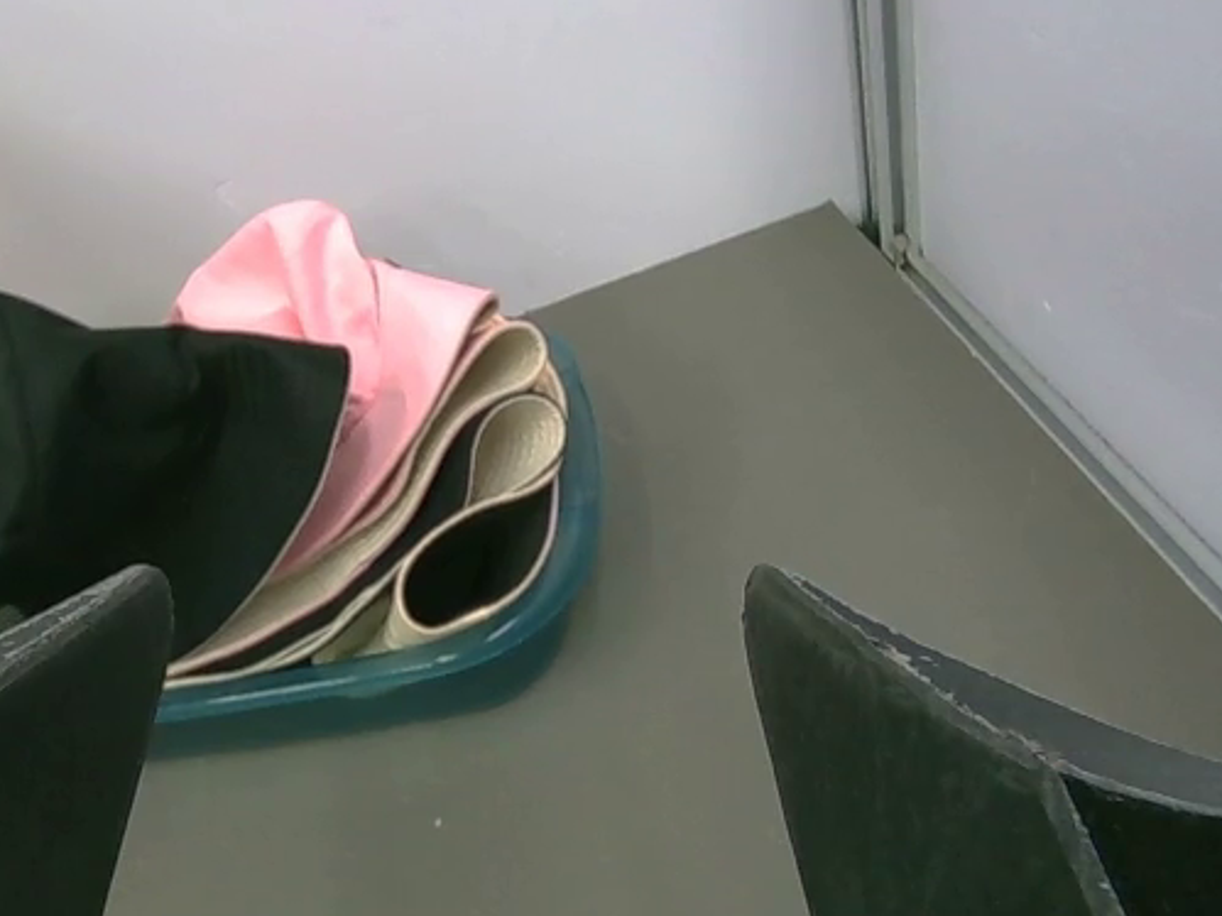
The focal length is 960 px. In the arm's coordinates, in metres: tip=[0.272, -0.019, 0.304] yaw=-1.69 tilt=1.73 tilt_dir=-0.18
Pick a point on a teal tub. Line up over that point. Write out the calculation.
Teal tub: pixel (434, 657)
Going straight down, the gripper lands: below the picture
Gap right in the picture ≈ -0.086 m
Gap up in the picture ≈ 0.160 m
Picture right, in the arm's axes = (cos(yaw), sin(yaw)) = (cos(-1.69), sin(-1.69)) = (-0.119, -0.993)
Picture up, in the arm's axes = (-sin(yaw), cos(yaw)) = (0.993, -0.119)
Move = gap right × picture right + gap up × picture up = -0.086 × (-0.119, -0.993) + 0.160 × (0.993, -0.119) = (0.169, 0.066) m
New position = tip + move = (0.272, -0.019) + (0.169, 0.066) = (0.441, 0.047) m
Distance to move = √(0.169² + 0.066²) = 0.181 m
Lined up before moving (within 0.02 m)? 0.181 ≥ 0.02, so no
